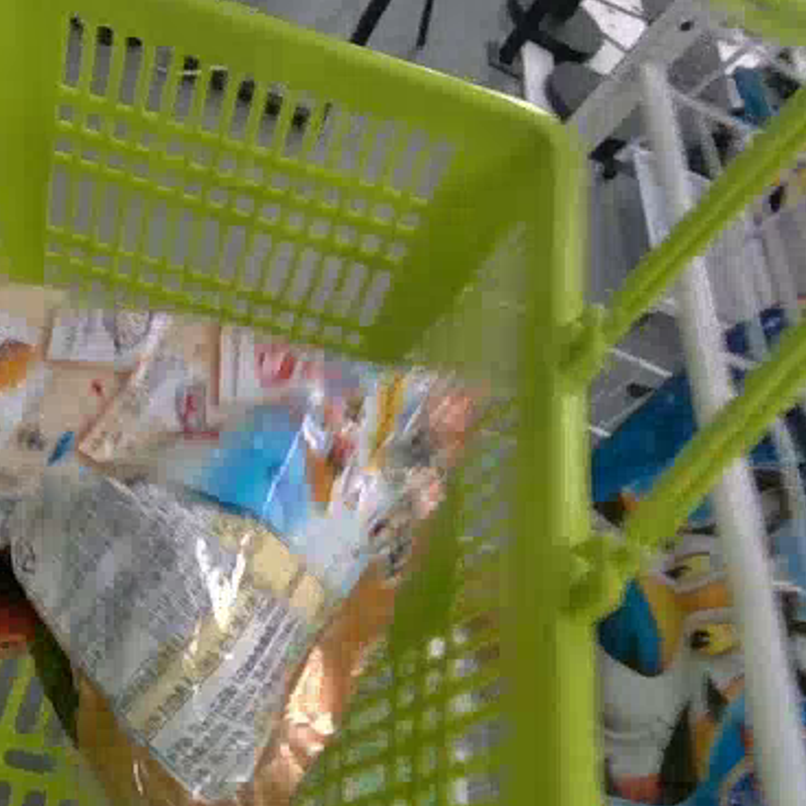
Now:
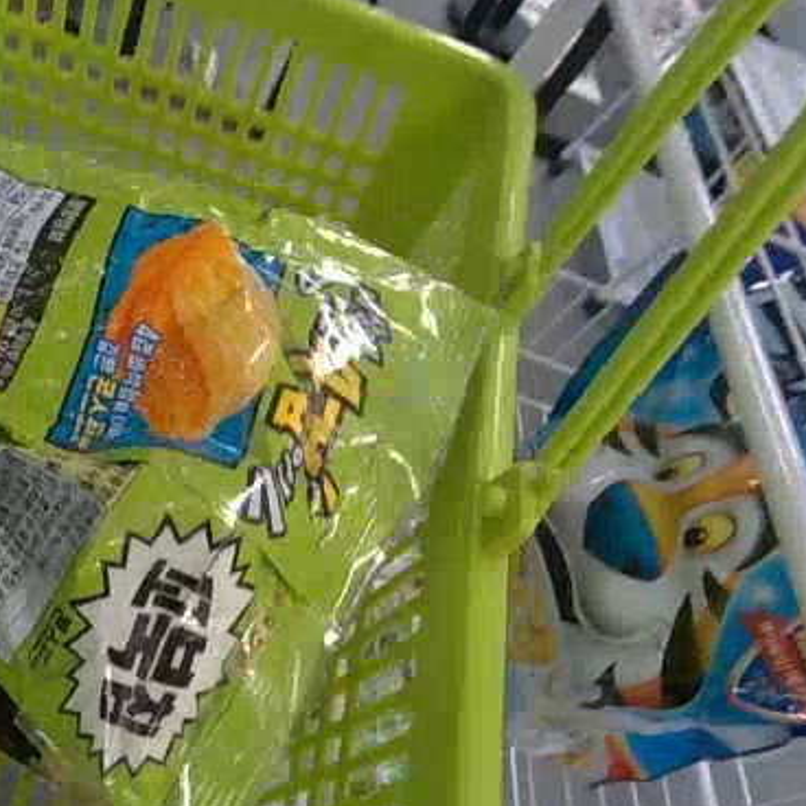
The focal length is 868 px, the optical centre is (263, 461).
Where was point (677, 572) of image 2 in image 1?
[680, 673]
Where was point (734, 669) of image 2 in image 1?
[727, 777]
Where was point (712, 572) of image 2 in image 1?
[713, 678]
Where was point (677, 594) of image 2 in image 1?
[679, 695]
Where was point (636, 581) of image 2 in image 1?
[637, 676]
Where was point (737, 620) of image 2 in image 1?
[733, 730]
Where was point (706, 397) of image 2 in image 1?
hidden
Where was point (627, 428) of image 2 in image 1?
hidden
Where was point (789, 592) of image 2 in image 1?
hidden
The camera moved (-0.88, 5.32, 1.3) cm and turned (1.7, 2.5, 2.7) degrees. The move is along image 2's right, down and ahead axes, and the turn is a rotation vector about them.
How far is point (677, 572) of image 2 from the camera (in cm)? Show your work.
Same point in image 1: (680, 673)
Lens distortion: small
Corrected for the turn = (680, 673) rotated by (-1.7, -2.5, -2.7) degrees = (647, 677)
Parallax in y = 677 − 572 = 105 px
Pixels from centre = 677 − 461 = 216 px
Depth = (focal length × move down − pixels from centre × move ahead) / parallax = (868 × 5.32 − 216 × 1.3) / 105 = (4617.76 − 280.8) / 105 = 4336.96 / 105 = 41.3 cm
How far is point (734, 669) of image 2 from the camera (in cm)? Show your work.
Same point in image 1: (727, 777)
Lens distortion: small
Corrected for the turn = (727, 777) rotated by (-1.7, -2.5, -2.7) degrees = (699, 778)
Parallax in y = 778 − 669 = 109 px
Pixels from centre = 778 − 461 = 317 px
Depth = (focal length × move down − pixels from centre × move ahead) / parallax = (868 × 5.32 − 317 × 1.3) / 109 = (4617.76 − 412.1) / 109 = 4205.66 / 109 = 38.6 cm
